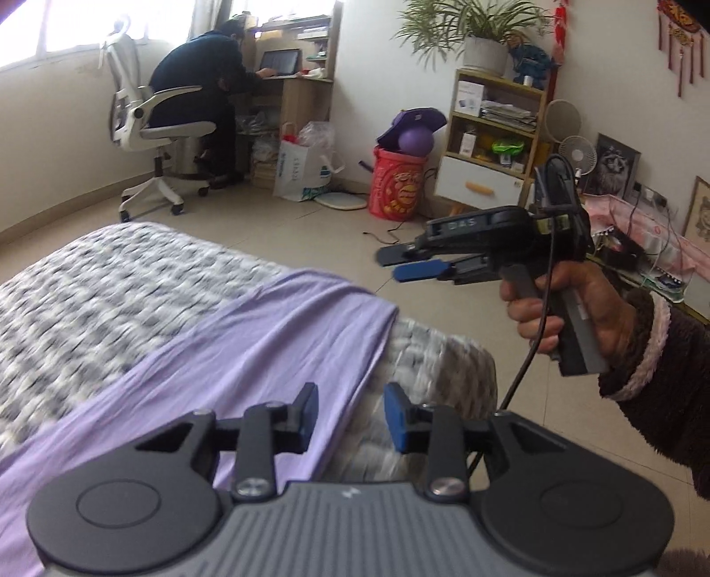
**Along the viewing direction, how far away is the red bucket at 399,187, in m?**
1.415

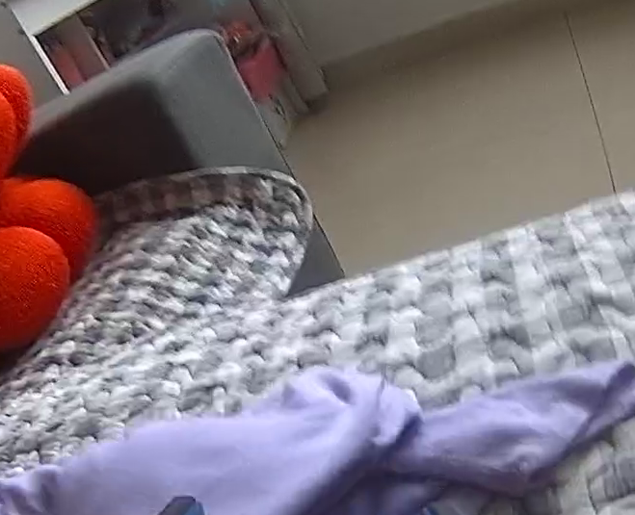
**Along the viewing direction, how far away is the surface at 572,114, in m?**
1.307

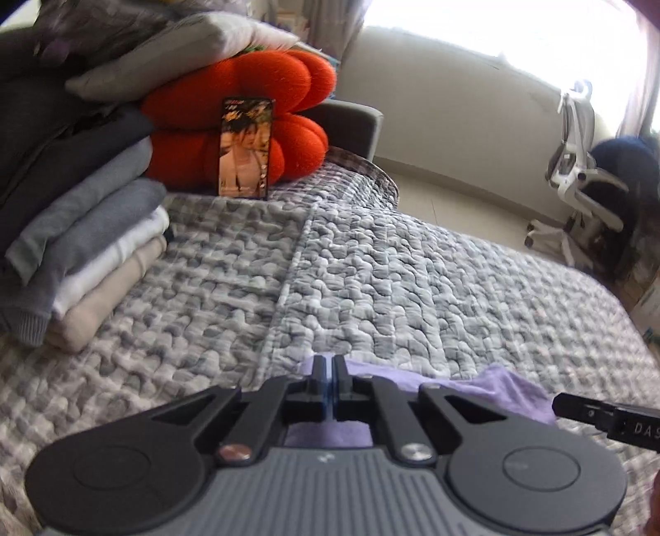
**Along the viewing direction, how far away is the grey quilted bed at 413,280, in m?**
0.297

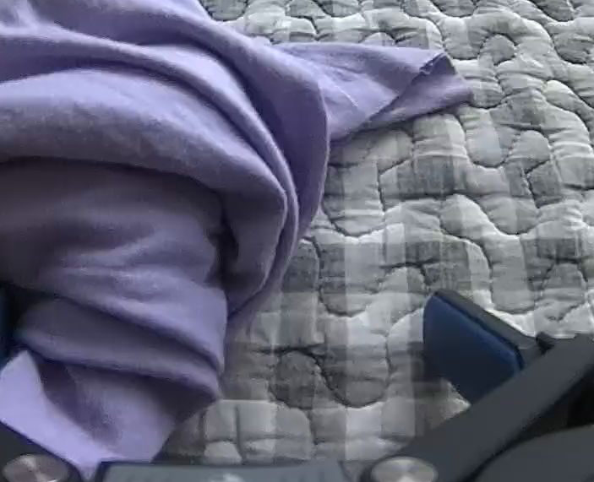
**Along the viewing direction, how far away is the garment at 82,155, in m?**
0.123

